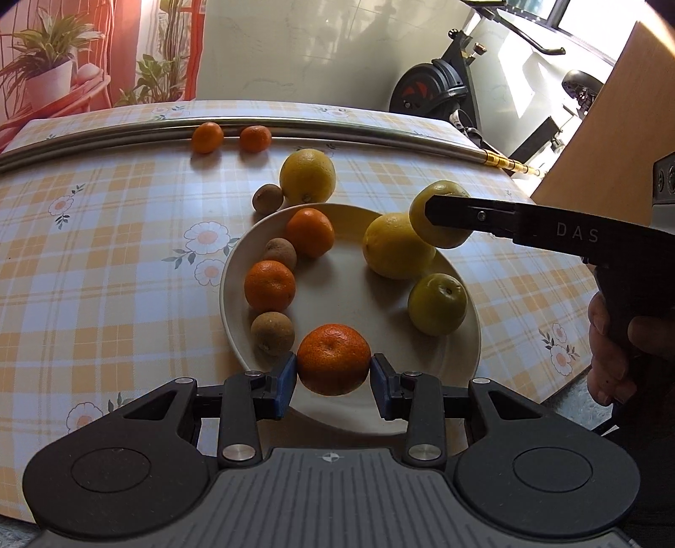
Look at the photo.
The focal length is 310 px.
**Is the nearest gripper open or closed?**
It is closed around an object, with its jaws held apart by what's between them.

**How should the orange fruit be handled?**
Hold it gently around its sides with light pressure so the soft fruit isn't bruised.

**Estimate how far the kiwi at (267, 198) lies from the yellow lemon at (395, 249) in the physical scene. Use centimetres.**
12.0 centimeters

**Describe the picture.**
A gripper holds an orange citrus fruit over a pale plate of assorted fruit on a checked, floral tablecloth, while a hand-held device marked DAS holds a yellowish fruit on the right and an exercise bike stands in the background.

